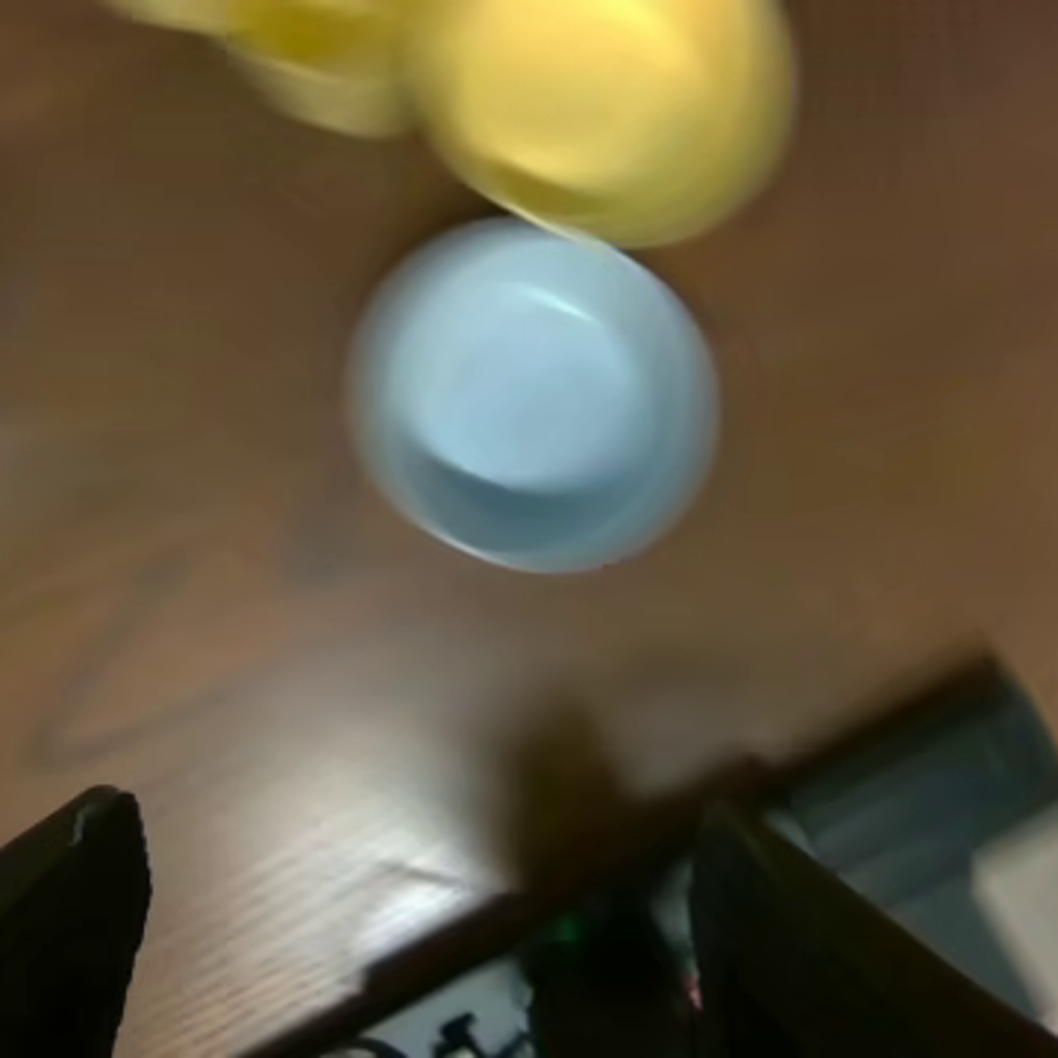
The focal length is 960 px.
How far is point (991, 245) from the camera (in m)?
0.372
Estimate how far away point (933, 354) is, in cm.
37.5
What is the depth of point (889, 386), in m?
0.376
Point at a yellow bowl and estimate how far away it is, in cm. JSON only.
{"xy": [606, 104], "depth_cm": 37.2}
